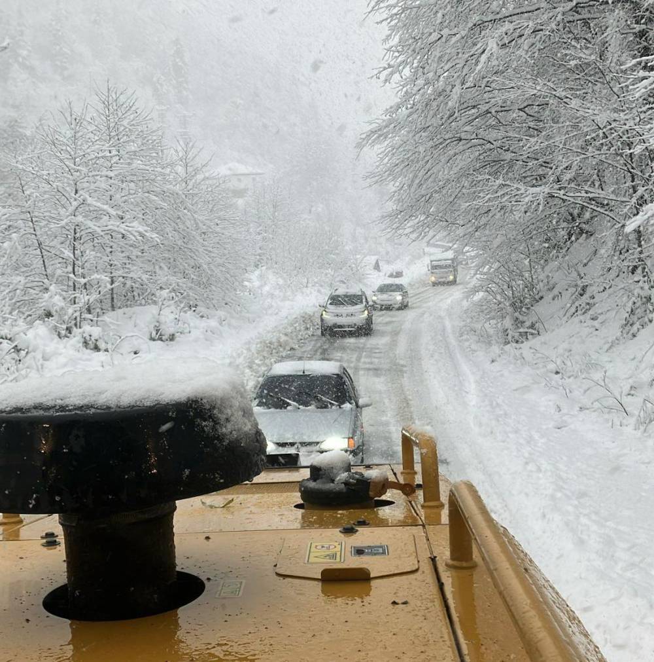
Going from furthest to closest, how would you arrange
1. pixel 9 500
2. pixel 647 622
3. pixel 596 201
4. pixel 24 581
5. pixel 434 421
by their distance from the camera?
pixel 596 201 > pixel 434 421 > pixel 647 622 > pixel 24 581 > pixel 9 500

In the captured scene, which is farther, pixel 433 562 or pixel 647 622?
pixel 647 622

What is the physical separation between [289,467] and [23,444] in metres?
3.37

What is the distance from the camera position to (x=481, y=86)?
12820mm

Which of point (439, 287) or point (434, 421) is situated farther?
point (439, 287)

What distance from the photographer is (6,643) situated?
1794 millimetres

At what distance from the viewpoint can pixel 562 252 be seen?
693 inches

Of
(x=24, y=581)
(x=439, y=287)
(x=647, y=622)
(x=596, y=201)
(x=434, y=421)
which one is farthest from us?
(x=439, y=287)

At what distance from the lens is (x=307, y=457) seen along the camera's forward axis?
8.07 m

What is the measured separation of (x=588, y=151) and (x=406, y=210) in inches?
206

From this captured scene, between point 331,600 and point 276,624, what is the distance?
0.70ft

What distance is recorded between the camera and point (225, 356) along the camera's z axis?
18266 millimetres

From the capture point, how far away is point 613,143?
10.7 m

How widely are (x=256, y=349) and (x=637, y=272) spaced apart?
10688mm

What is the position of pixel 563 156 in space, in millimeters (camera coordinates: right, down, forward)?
(4207, -3095, 12055)

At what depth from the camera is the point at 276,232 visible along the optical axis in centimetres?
6172

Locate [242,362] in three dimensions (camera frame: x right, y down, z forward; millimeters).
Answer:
(-2169, 810, 17484)

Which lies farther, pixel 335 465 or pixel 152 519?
pixel 335 465

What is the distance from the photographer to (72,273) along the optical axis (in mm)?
18594

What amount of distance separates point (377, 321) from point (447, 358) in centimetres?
1283

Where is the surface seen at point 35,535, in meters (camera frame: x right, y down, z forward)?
(-1.30, 0.91, 3.01)

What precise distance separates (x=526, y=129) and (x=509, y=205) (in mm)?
2691

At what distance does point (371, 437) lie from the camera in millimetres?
10727
